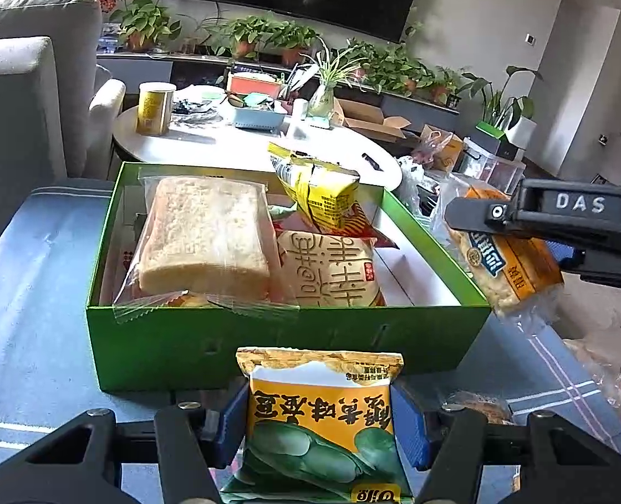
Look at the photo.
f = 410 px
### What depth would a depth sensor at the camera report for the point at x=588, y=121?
roughly 353 cm

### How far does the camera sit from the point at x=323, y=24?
roughly 236 cm

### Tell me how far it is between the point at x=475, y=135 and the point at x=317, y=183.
roughly 276 cm

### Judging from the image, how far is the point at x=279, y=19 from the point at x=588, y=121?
roughly 333 cm

